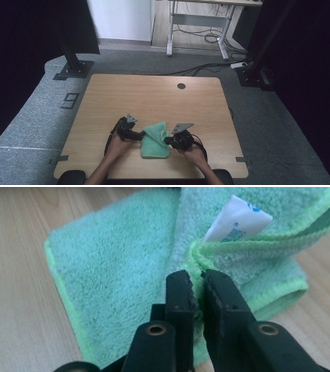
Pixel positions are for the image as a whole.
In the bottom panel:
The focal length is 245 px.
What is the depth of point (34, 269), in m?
0.17
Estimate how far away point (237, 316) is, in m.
0.07
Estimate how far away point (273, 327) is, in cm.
6.8
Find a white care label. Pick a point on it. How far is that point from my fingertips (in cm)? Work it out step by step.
Where the fingertips would meet: pixel (193, 290), depth ≈ 11.2 cm
White care label: pixel (237, 221), depth ≈ 9.7 cm
Forward = object depth - fingertip depth = 9.7 - 11.2 = -1.5 cm
Right of the fingertips ≈ 1.6 cm
Down from the fingertips ≈ -2.8 cm
Total distance = √(forward² + right² + down²) = √((-1.5)² + 1.6² + (-2.8)²) = 3.6 cm
